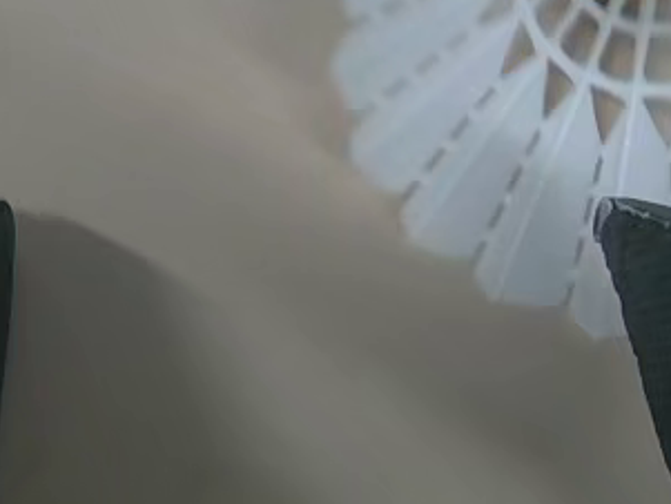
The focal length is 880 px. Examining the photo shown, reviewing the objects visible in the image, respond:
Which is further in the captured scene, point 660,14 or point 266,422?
point 660,14

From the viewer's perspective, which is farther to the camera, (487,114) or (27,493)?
(487,114)

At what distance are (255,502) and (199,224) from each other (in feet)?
0.106

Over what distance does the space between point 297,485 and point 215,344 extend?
1.7cm

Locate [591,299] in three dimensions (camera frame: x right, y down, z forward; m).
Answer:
(0.030, 0.005, 0.110)

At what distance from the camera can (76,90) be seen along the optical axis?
110mm

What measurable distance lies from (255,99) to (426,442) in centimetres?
4.9

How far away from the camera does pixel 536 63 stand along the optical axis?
0.401 ft

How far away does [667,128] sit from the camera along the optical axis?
12.3 centimetres

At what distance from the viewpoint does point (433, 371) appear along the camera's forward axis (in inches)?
4.08

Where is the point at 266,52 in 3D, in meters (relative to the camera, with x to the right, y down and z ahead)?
(-0.010, -0.028, 0.121)

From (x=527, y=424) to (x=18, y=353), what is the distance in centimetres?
5.6

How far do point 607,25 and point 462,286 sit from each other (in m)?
0.046

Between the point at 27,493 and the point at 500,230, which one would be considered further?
the point at 500,230

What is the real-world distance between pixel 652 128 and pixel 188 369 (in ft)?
0.232

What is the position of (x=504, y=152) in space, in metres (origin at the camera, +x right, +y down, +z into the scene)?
(0.022, -0.013, 0.116)

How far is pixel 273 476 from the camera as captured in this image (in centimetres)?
9.3

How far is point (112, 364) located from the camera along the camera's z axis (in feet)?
0.312

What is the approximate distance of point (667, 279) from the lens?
91mm

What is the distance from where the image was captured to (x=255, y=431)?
9.5 cm

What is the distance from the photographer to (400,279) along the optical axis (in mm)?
110
